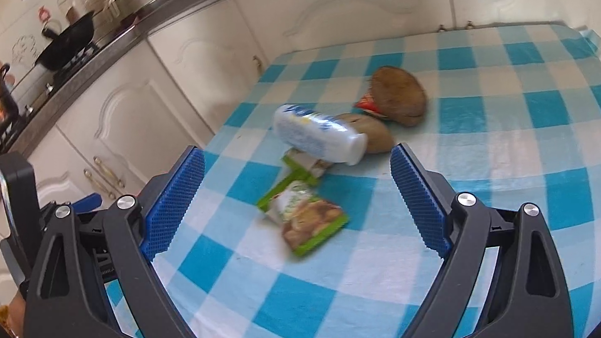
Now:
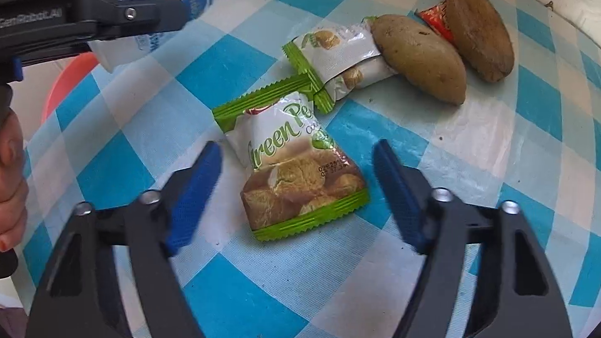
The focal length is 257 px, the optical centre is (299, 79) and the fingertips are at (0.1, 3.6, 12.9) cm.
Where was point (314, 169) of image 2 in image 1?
[313, 212]
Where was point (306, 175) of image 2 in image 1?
[310, 216]
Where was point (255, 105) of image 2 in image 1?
[276, 193]
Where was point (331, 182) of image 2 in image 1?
[324, 215]
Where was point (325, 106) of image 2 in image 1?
[313, 182]
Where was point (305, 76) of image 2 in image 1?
[298, 171]
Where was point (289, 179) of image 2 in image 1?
[303, 221]
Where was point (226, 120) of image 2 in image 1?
[264, 206]
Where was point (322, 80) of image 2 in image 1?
[307, 169]
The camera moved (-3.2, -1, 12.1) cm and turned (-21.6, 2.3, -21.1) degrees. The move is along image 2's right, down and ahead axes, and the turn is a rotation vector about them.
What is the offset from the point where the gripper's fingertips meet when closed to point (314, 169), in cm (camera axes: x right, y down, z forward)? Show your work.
Match in image 1: (313, 212)
Lens distortion: too large to triangulate
Depth by eye ≈ 11.2 cm
Right of the camera ≈ 0.7 cm
Down from the camera ≈ 4.1 cm
Offset = (right, down, depth) − fingertips = (0.7, 4.1, 11.2) − (0.1, 3.6, 12.9) = (0.6, 0.5, -1.7) cm
Would closing now pinch that exact spot? yes
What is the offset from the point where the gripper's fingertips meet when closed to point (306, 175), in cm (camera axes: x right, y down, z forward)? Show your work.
Match in image 1: (310, 216)
Lens distortion: too large to triangulate
Depth by eye ≈ 11.1 cm
Right of the camera ≈ 0.3 cm
Down from the camera ≈ 4.4 cm
Offset = (right, down, depth) − fingertips = (0.3, 4.4, 11.1) − (0.1, 3.6, 12.9) = (0.2, 0.8, -1.8) cm
Would closing now pinch that exact spot? yes
